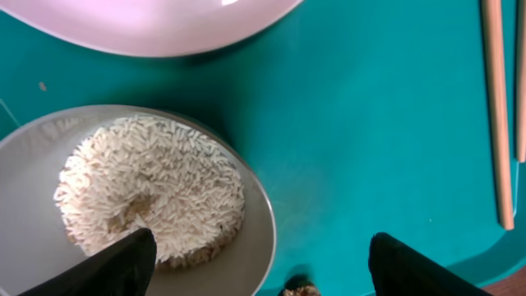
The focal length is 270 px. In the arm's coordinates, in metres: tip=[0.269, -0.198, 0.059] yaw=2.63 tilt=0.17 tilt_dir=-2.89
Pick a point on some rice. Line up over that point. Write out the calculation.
Rice: at (149, 176)
Spot straight below the gripper: (252, 195)
Gap right in the image ≈ -0.052 m
Gap up in the image ≈ 0.004 m
Image right, in the arm's axes = (cos(yaw), sin(yaw)) = (cos(2.63), sin(2.63)) = (-0.872, 0.490)
Image up, in the arm's axes = (-sin(yaw), cos(yaw)) = (-0.490, -0.872)
Move = gap right × image right + gap up × image up = -0.052 × (-0.872, 0.490) + 0.004 × (-0.490, -0.872) = (0.043, -0.029) m
Goal = tip + move = (0.269, -0.198) + (0.043, -0.029) = (0.312, -0.227) m
Distance to move = √(0.043² + (-0.029)²) = 0.052 m
Already lined up (within 0.02 m)? 0.052 ≥ 0.02, so no
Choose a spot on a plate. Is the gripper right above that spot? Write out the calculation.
Plate: at (140, 28)
Spot straight below the gripper: (252, 195)
Gap right in the image ≈ -0.047 m
Gap up in the image ≈ 0.074 m
Image right, in the arm's axes = (cos(yaw), sin(yaw)) = (cos(2.63), sin(2.63)) = (-0.872, 0.490)
Image up, in the arm's axes = (-sin(yaw), cos(yaw)) = (-0.490, -0.872)
Move = gap right × image right + gap up × image up = -0.047 × (-0.872, 0.490) + 0.074 × (-0.490, -0.872) = (0.005, -0.088) m
Goal = tip + move = (0.269, -0.198) + (0.005, -0.088) = (0.274, -0.286) m
Distance to move = √(0.005² + (-0.088)²) = 0.088 m
Lined up (within 0.02 m)? 0.088 ≥ 0.02, so no
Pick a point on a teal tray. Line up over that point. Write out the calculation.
Teal tray: at (342, 99)
Spot straight below the gripper: (252, 195)
Gap right in the image ≈ 0.053 m
Gap up in the image ≈ 0.040 m
Image right, in the arm's axes = (cos(yaw), sin(yaw)) = (cos(2.63), sin(2.63)) = (-0.872, 0.490)
Image up, in the arm's axes = (-sin(yaw), cos(yaw)) = (-0.490, -0.872)
Move = gap right × image right + gap up × image up = 0.053 × (-0.872, 0.490) + 0.040 × (-0.490, -0.872) = (-0.066, -0.009) m
Goal = tip + move = (0.269, -0.198) + (-0.066, -0.009) = (0.203, -0.207) m
Distance to move = √((-0.066)² + (-0.009)²) = 0.067 m
Already lined up (within 0.02 m)? 0.067 ≥ 0.02, so no
